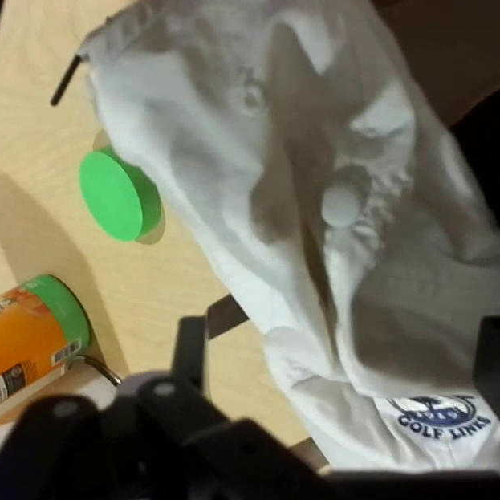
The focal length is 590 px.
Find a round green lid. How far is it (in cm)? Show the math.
Position in the image: (118, 189)
Opposite edges: (84, 158), (149, 230)
Size in the image = √((149 − 84)² + (230 − 158)²) = 97 px
Physical size ≈ 7.0 cm
Depth = focal length × physical size ÷ size in the image = 590 × 7.0 ÷ 97 = 42.6 cm
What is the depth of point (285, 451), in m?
0.09
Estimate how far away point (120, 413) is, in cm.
11.9
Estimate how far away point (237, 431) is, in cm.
9.9
